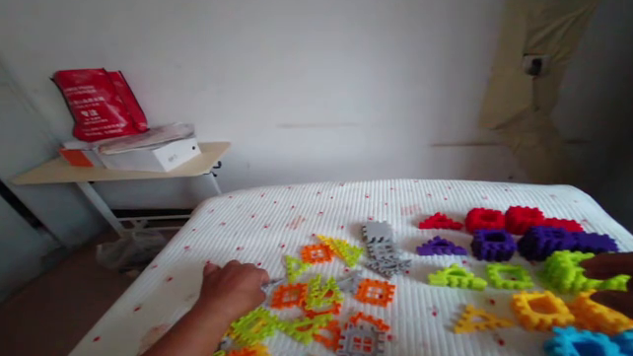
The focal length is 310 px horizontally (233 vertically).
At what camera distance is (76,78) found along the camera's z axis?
1263mm

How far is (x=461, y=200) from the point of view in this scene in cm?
63.3

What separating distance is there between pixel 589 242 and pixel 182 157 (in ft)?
4.196

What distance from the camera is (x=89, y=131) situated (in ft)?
4.321

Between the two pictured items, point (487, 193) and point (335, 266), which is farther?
point (487, 193)

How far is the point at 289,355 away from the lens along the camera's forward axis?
350 mm

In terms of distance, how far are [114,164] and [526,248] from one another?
53.89 inches

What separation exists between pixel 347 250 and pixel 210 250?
0.257 metres

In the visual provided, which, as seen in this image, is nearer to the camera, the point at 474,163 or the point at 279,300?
the point at 279,300

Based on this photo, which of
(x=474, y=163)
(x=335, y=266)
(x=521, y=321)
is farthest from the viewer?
(x=474, y=163)

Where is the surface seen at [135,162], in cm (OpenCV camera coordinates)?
(-67.5, -7.2, 121.2)

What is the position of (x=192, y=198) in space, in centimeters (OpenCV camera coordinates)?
(-65.1, 15.6, 166.8)

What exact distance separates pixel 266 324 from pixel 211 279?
10.4 centimetres

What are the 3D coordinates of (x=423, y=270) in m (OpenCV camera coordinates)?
(0.169, 0.194, 0.466)

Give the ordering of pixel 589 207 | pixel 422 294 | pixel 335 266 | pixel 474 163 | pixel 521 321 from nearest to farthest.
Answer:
pixel 521 321, pixel 422 294, pixel 335 266, pixel 589 207, pixel 474 163

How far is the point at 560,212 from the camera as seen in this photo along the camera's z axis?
0.556 meters

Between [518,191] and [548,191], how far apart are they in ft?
0.193

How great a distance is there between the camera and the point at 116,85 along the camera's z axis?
1338mm

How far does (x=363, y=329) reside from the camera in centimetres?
36.5

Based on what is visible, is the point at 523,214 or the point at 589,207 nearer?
the point at 523,214

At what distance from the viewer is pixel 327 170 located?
61.12 inches

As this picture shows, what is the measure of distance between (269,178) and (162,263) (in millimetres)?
1051

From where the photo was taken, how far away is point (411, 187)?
713 millimetres
